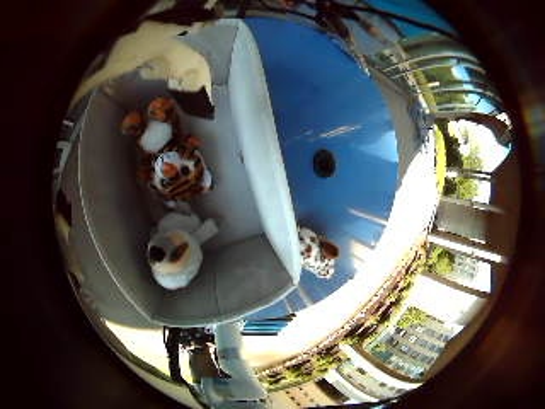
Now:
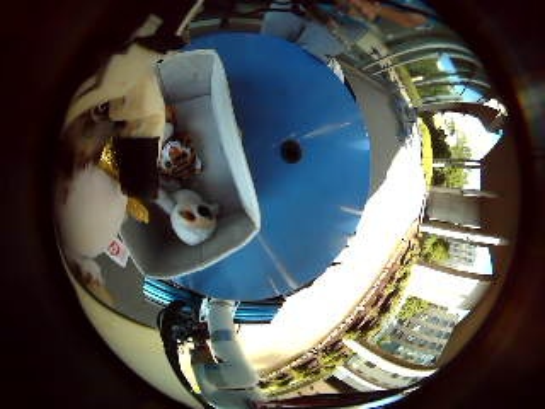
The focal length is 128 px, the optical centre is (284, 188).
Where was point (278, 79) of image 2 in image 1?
[310, 73]
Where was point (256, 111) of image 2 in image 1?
[285, 110]
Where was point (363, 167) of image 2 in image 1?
[391, 180]
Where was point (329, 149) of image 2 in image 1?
[363, 160]
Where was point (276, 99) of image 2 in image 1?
[308, 97]
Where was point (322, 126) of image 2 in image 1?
[357, 133]
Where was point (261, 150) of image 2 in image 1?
[290, 161]
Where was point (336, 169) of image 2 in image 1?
[367, 183]
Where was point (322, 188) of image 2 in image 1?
[352, 205]
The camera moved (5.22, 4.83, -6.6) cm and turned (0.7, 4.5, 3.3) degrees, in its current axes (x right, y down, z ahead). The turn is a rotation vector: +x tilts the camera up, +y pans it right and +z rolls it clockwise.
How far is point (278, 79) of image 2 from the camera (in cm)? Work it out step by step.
Same point in image 1: (310, 73)
Lens distortion: too large to triangulate
Estimated depth: about 34.9 cm
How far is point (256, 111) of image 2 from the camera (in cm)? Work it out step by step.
Same point in image 1: (285, 110)
Lens distortion: too large to triangulate
Estimated depth: about 32.8 cm
